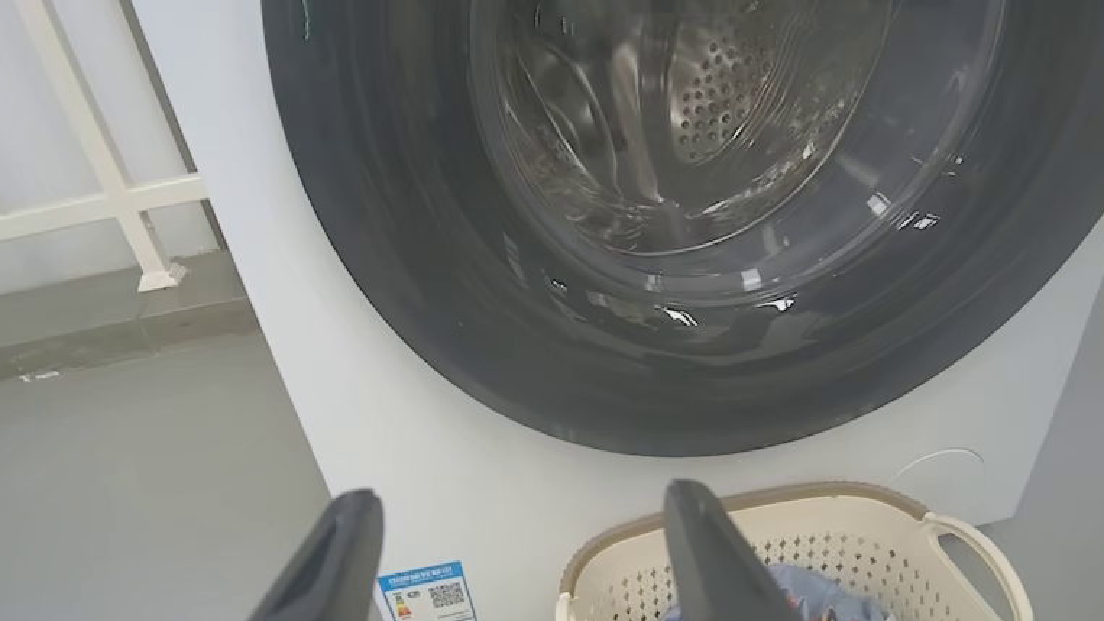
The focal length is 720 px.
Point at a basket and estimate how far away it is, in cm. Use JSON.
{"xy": [842, 529], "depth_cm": 55.5}
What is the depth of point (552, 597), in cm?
57.5
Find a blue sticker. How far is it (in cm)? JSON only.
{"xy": [424, 594], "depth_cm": 54.4}
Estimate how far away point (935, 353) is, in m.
0.45
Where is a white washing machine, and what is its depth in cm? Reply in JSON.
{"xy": [663, 138], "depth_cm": 45.1}
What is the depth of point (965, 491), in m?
0.60
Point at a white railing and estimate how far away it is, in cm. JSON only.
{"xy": [122, 200], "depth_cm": 103.3}
